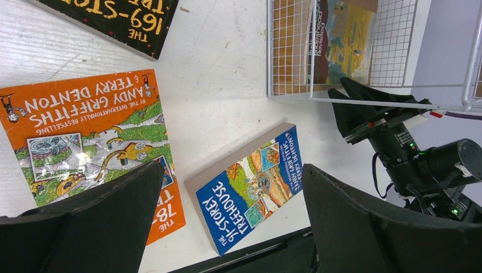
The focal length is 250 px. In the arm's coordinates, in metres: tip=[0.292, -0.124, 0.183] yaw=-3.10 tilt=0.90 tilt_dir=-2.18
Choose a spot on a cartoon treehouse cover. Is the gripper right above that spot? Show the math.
Cartoon treehouse cover: pixel (84, 125)
Where the gripper would land: (151, 131)
Error right in the image ~ -0.063 m
Error up in the image ~ 0.012 m
Image right, in the arm's axes = (cos(yaw), sin(yaw)) = (cos(-3.10), sin(-3.10)) = (-0.999, -0.042)
Image up, in the arm's axes = (-sin(yaw), cos(yaw)) = (0.042, -0.999)
Move = error right * image right + error up * image up = -0.063 * (-0.999, -0.042) + 0.012 * (0.042, -0.999) = (0.063, -0.009) m
Target = tip + move = (0.292, -0.124) + (0.063, -0.009) = (0.355, -0.133) m
Distance to move = sqrt(0.063**2 + (-0.009)**2) = 0.064 m
Lined up (within 0.02 m)? 0.064 >= 0.02, so no
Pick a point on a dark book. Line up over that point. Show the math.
Dark book: pixel (133, 21)
Where the gripper would land: (151, 131)
Error right in the image ~ -0.010 m
Error up in the image ~ 0.111 m
Image right, in the arm's axes = (cos(yaw), sin(yaw)) = (cos(-3.10), sin(-3.10)) = (-0.999, -0.042)
Image up, in the arm's axes = (-sin(yaw), cos(yaw)) = (0.042, -0.999)
Move = error right * image right + error up * image up = -0.010 * (-0.999, -0.042) + 0.111 * (0.042, -0.999) = (0.015, -0.110) m
Target = tip + move = (0.292, -0.124) + (0.015, -0.110) = (0.307, -0.234) m
Distance to move = sqrt(0.015**2 + (-0.110)**2) = 0.111 m
Lined up before the move (within 0.02 m)? 0.111 >= 0.02, so no
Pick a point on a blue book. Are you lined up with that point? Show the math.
Blue book: pixel (248, 184)
Where the gripper would land: (151, 131)
Error right in the image ~ 0.137 m
Error up in the image ~ -0.095 m
Image right, in the arm's axes = (cos(yaw), sin(yaw)) = (cos(-3.10), sin(-3.10)) = (-0.999, -0.042)
Image up, in the arm's axes = (-sin(yaw), cos(yaw)) = (0.042, -0.999)
Move = error right * image right + error up * image up = 0.137 * (-0.999, -0.042) + (-0.095) * (0.042, -0.999) = (-0.141, 0.089) m
Target = tip + move = (0.292, -0.124) + (-0.141, 0.089) = (0.151, -0.035) m
Distance to move = sqrt((-0.141)**2 + 0.089**2) = 0.167 m
Lined up (within 0.02 m)? 0.167 >= 0.02, so no
